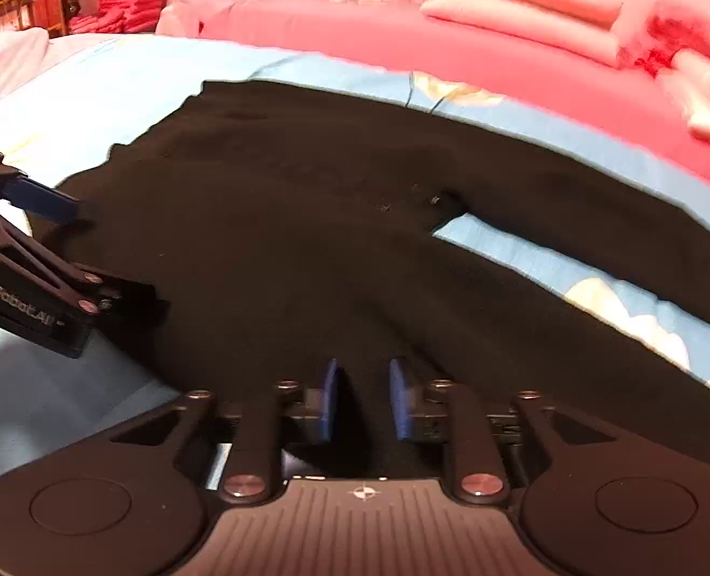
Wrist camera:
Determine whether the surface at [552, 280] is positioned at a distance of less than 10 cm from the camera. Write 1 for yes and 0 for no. 0
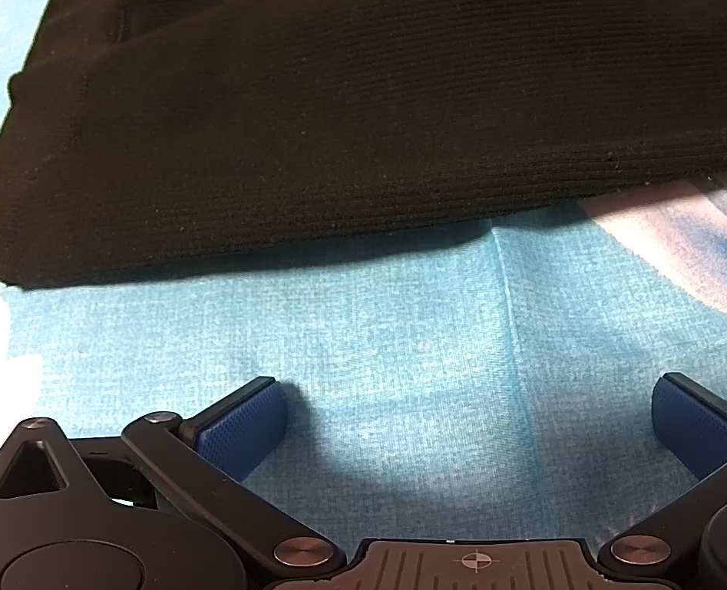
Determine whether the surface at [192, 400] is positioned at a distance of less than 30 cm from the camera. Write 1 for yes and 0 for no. 1
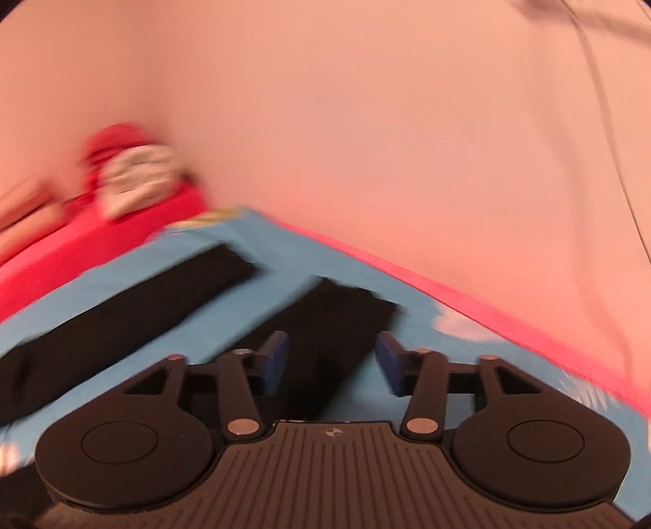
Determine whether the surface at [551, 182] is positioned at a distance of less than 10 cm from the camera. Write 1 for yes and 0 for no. 0
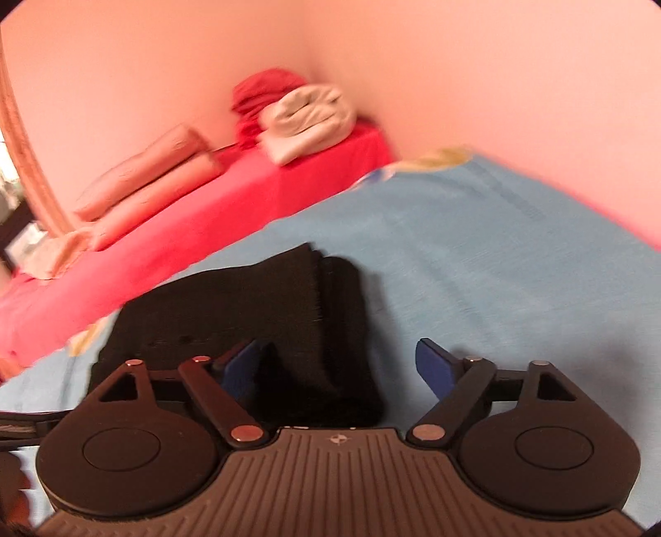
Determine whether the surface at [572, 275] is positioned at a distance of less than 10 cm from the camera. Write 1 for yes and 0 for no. 0
